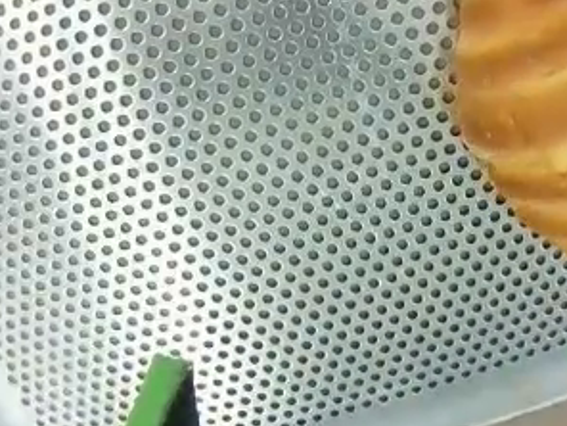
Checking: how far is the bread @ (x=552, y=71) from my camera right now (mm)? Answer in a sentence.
The bread @ (x=552, y=71) has a depth from the camera of 210 millimetres.
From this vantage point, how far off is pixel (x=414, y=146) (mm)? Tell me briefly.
The distance between the lens and pixel (x=414, y=146) is 267 millimetres.
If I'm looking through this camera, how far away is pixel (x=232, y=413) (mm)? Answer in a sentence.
In this image, the depth of pixel (x=232, y=413) is roughly 320 millimetres.
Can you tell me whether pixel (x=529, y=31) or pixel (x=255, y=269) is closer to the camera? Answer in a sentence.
Of the two, pixel (x=529, y=31) and pixel (x=255, y=269), the one nearest the camera is pixel (x=529, y=31).
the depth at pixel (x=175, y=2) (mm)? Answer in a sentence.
The distance between the camera and pixel (x=175, y=2) comes out to 244 millimetres.
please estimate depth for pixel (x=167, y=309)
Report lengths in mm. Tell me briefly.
The depth of pixel (x=167, y=309) is 300 millimetres.
